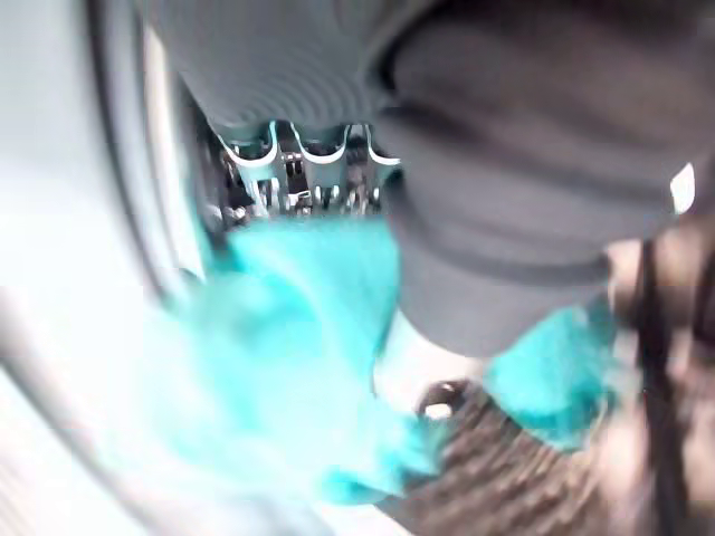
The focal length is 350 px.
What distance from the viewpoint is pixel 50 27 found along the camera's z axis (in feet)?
0.331

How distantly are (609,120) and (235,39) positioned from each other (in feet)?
0.203

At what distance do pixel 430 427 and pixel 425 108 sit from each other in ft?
0.322

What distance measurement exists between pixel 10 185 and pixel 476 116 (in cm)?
15.0

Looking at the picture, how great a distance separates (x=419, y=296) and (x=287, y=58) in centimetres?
5.2

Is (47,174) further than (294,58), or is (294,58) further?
(47,174)

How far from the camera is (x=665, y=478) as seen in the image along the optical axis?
0.474 ft

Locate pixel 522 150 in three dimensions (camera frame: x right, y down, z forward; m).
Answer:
(0.023, -0.020, 0.050)

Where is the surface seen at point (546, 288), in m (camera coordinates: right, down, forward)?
(0.032, 0.000, 0.062)

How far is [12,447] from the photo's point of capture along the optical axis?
0.513ft

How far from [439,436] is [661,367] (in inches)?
4.26

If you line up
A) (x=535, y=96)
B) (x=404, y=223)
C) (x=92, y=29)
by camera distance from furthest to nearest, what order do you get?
(x=92, y=29) → (x=404, y=223) → (x=535, y=96)

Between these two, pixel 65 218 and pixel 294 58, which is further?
pixel 65 218

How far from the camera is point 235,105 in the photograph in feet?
0.247

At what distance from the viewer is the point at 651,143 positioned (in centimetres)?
4.7

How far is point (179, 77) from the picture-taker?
0.111 m

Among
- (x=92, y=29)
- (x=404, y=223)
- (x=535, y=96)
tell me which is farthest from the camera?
(x=92, y=29)

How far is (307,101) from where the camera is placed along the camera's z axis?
70mm

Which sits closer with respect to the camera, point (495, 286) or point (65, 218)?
point (495, 286)

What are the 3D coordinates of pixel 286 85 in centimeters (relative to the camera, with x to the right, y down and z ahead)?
(-1.5, -3.9, 6.7)

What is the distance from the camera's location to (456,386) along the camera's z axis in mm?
102

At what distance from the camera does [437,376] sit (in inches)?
3.82
